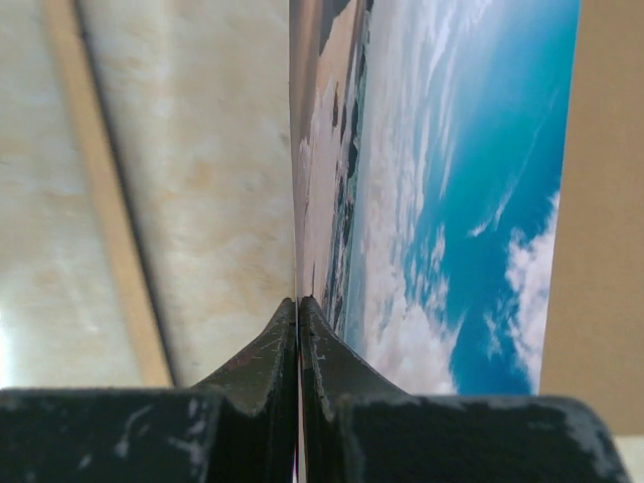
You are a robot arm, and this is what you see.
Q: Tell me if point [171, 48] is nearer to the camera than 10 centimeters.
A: no
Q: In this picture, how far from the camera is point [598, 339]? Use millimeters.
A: 328 millimeters
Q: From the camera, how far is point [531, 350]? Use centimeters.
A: 32.3 centimeters
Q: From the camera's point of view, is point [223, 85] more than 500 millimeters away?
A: no
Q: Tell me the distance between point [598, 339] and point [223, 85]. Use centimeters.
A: 32.3 centimeters
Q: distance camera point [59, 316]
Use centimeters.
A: 25.8 centimeters
